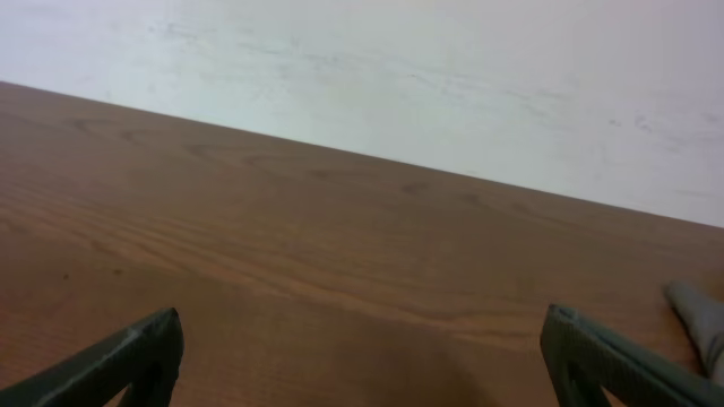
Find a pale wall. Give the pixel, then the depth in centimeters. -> (453, 79), 55 cm
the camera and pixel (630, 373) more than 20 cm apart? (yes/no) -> no
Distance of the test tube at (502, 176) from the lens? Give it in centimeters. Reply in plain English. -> I can't answer that: there isn't a test tube in the photo.
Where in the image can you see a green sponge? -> I can't spot any green sponge.
